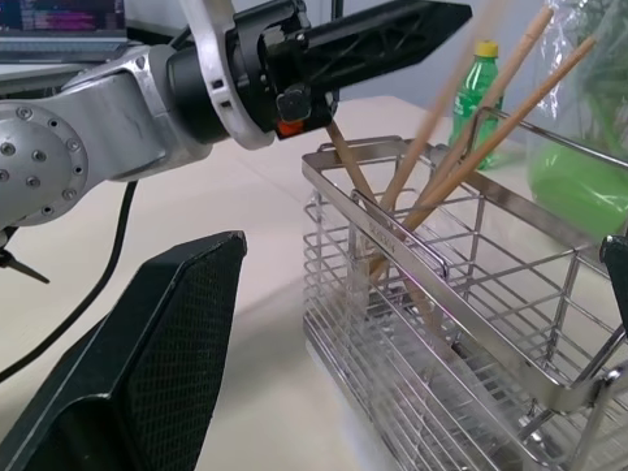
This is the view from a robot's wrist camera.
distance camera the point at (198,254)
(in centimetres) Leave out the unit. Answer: 8.6
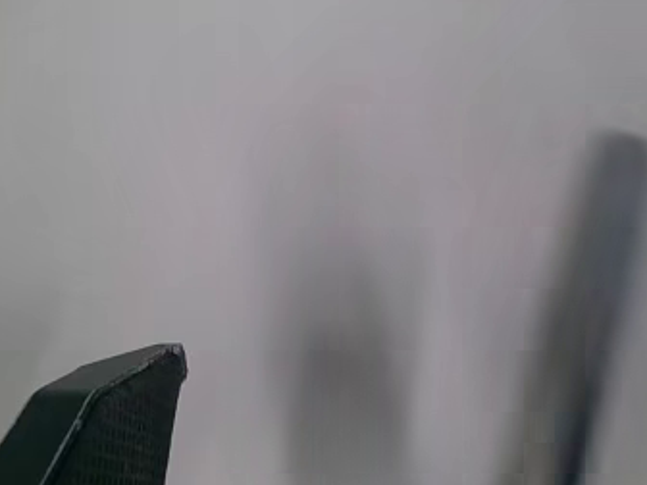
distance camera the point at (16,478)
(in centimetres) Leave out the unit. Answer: 6.3
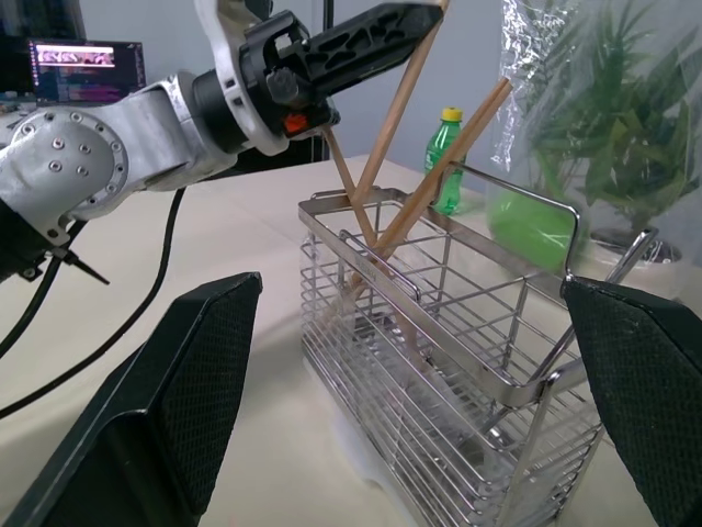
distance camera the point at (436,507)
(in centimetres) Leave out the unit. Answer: 24.0
